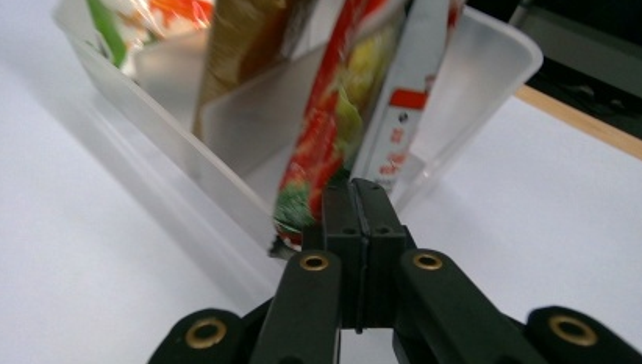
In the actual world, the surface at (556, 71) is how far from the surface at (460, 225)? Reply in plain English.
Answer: They're about 192.6cm apart.
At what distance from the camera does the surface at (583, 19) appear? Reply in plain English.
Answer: 136.7cm, roughly.
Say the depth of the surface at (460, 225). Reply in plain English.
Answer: I'd say 20.2cm.
